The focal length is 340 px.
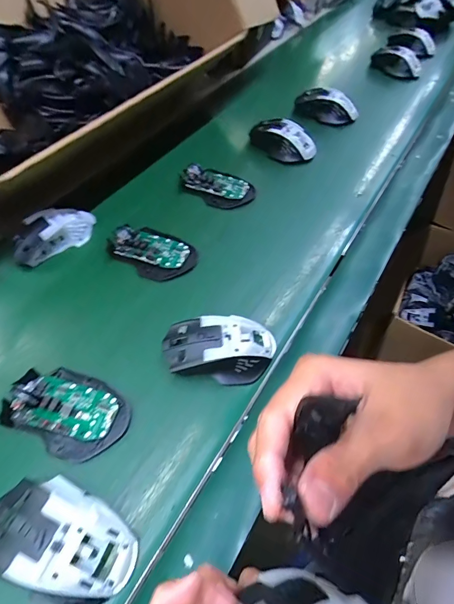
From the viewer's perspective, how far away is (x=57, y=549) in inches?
9.71

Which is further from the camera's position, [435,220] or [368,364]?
[435,220]

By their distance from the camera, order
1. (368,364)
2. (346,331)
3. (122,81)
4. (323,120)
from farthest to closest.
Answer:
1. (323,120)
2. (122,81)
3. (346,331)
4. (368,364)

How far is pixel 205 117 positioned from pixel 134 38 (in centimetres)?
20.4

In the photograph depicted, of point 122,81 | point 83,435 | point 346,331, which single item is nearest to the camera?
point 83,435

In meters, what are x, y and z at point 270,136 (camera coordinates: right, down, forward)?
(0.071, -0.272, 0.565)

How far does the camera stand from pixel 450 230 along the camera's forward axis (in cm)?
101.5

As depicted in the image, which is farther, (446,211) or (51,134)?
(446,211)

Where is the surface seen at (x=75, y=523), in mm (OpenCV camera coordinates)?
(-113, 165, 256)

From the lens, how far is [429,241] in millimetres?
1058

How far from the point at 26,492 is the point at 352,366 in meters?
0.269

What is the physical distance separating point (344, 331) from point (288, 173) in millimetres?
312

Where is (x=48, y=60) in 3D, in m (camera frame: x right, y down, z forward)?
(-0.267, -0.361, 0.516)

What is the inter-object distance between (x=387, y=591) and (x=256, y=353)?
28.5 centimetres

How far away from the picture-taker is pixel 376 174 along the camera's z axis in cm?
58.2

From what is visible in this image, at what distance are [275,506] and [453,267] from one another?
1080 millimetres

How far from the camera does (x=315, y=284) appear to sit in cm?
43.0

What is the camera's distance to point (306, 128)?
57.2 centimetres

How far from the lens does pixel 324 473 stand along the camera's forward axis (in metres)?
0.164

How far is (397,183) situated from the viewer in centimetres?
53.9

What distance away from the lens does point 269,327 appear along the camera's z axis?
38.9 cm

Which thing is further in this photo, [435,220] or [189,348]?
[435,220]

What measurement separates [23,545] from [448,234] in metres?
1.187
